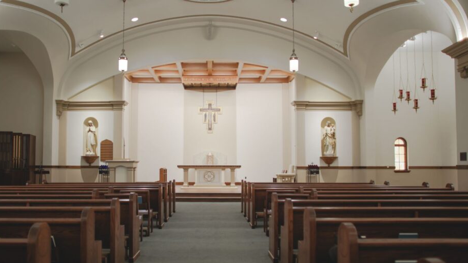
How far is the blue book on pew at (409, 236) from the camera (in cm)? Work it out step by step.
Edges: (398, 235), (418, 235)
True size: about 14.0 cm
Size in the image = 418 - 398 = 20 px
Focal length: about 380 px
Distance from the camera = focal length * true size / size in the image = 380 * 14.0 / 20 = 266.0 cm
